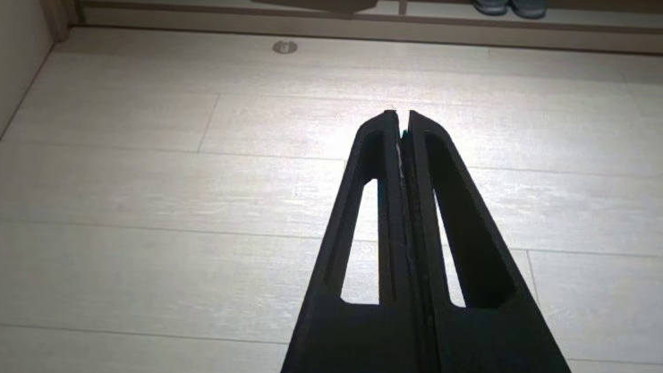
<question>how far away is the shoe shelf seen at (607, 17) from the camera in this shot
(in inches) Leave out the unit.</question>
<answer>54.8</answer>
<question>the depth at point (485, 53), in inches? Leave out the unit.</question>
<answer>54.8</answer>
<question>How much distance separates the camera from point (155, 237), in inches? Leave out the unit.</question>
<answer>39.0</answer>
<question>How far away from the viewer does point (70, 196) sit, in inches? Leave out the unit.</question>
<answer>41.5</answer>
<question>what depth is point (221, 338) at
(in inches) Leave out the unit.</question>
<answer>33.9</answer>
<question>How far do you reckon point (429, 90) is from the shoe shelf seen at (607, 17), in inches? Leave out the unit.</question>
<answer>20.4</answer>
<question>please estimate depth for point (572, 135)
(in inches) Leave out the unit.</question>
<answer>46.3</answer>
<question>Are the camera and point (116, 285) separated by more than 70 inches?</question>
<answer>No.</answer>
